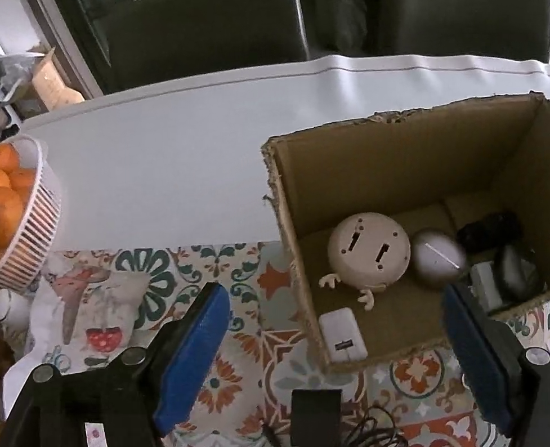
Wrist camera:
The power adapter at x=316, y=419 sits 24.8 centimeters from the camera.
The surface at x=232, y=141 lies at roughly 43.8 centimeters from the camera.
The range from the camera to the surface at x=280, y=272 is 34.3 centimeters.
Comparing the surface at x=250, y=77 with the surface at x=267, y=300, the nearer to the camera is the surface at x=267, y=300.
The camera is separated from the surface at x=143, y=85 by 58.2 centimeters.
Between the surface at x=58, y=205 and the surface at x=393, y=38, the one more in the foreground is the surface at x=58, y=205.
